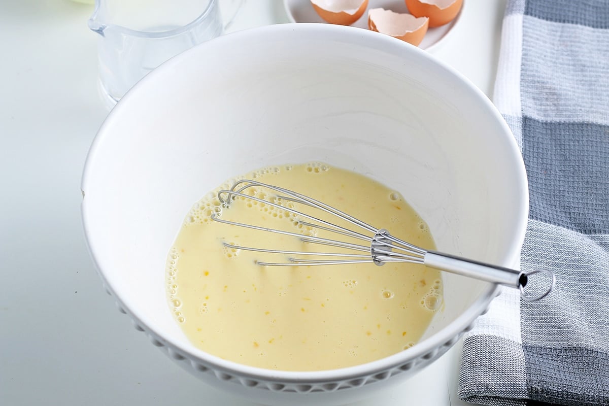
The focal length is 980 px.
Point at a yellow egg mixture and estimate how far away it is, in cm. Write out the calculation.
Location: (298, 294)
Endpoints: (167, 277), (439, 279)
Size in the image = √((439 − 167)² + (279 − 277)²) = 272 px
Real size ≈ 17.3 cm
Distance from the camera = focal length × real size ÷ size in the image = 980 × 17.3 ÷ 272 = 62.3 cm
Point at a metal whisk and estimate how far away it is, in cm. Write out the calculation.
Location: (372, 240)
Endpoints: (218, 199), (550, 289)
Size in the image = √((550 − 218)² + (289 − 199)²) = 344 px
Real size ≈ 20.2 cm
Distance from the camera = focal length × real size ÷ size in the image = 980 × 20.2 ÷ 344 = 57.5 cm
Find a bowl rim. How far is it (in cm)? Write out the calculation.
Location: (367, 366)
Endpoints: (108, 113), (498, 287)
Size in the image = √((498 − 108)² + (287 − 113)²) = 427 px
Real size ≈ 23.1 cm
Distance from the camera = focal length × real size ÷ size in the image = 980 × 23.1 ÷ 427 = 53.0 cm
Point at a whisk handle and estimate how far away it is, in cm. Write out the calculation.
Location: (475, 269)
Endpoints: (423, 258), (526, 281)
Size in the image = √((526 − 423)² + (281 − 258)²) = 106 px
Real size ≈ 5.5 cm
Distance from the camera = focal length × real size ÷ size in the image = 980 × 5.5 ÷ 106 = 50.8 cm
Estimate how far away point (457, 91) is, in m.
0.60
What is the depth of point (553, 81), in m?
0.76
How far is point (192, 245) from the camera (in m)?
0.66
